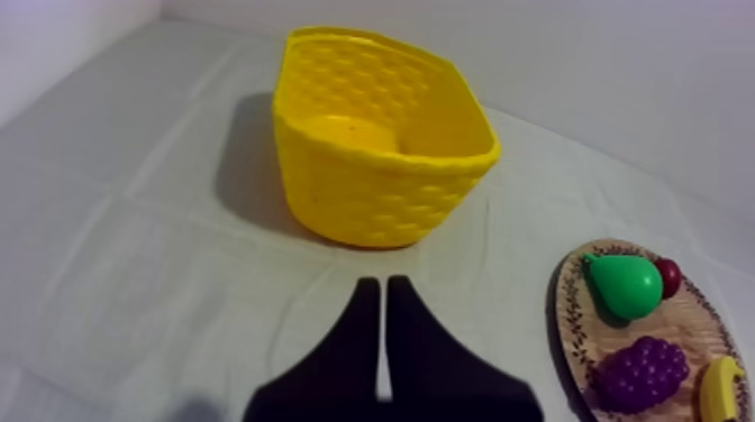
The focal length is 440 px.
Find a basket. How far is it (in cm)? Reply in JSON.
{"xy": [382, 180], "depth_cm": 32.3}
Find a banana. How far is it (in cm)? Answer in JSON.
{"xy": [721, 386], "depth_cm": 32.5}
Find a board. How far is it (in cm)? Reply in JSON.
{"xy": [696, 322], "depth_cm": 44.3}
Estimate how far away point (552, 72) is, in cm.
65.4
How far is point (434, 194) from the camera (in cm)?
34.8
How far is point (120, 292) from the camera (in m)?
0.291
